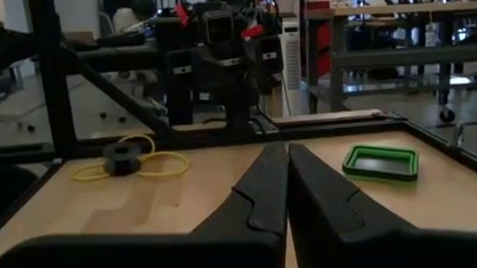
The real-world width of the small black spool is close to 56 mm.
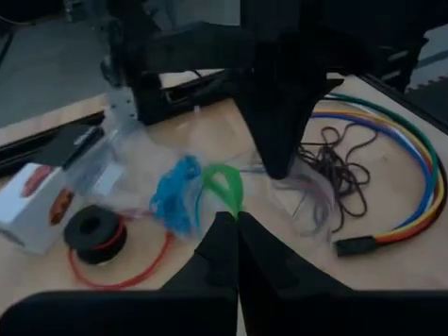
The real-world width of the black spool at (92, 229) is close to 73 mm.
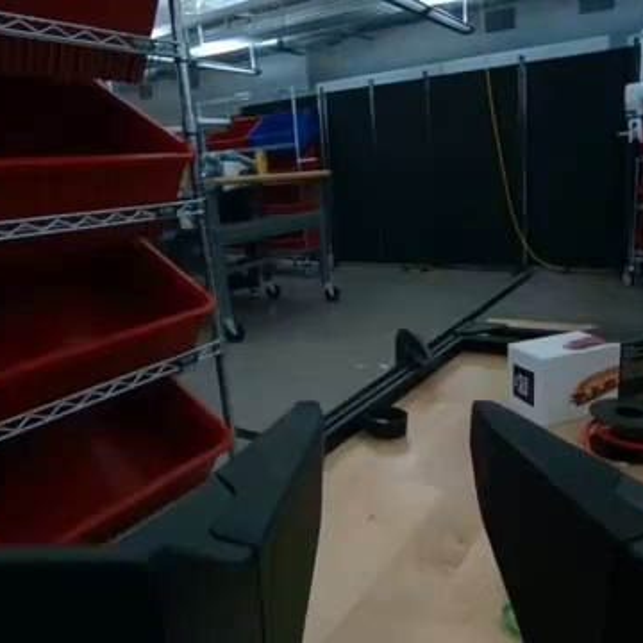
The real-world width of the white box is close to 106 mm.
